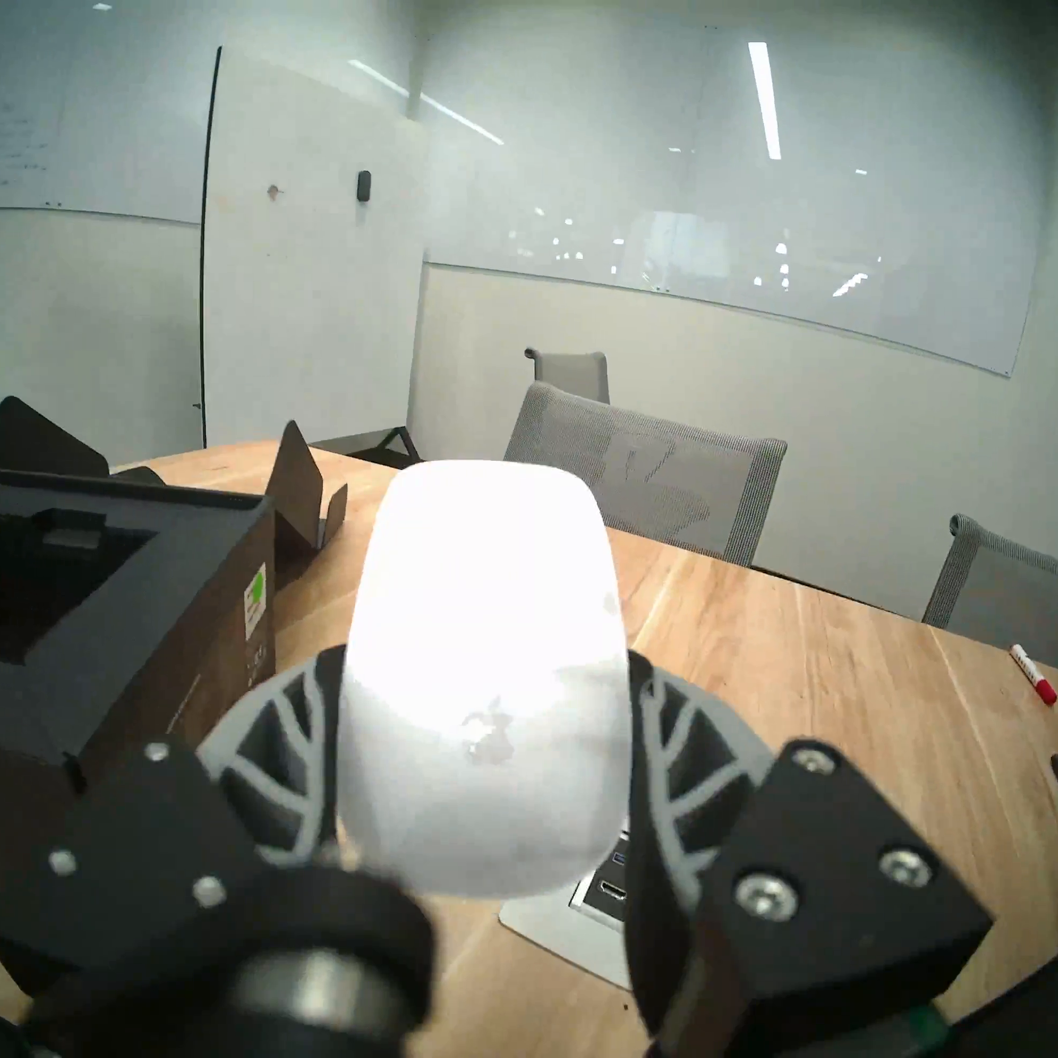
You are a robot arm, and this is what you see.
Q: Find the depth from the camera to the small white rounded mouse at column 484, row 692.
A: 3.8 in.
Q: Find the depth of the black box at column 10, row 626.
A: 11.5 in.
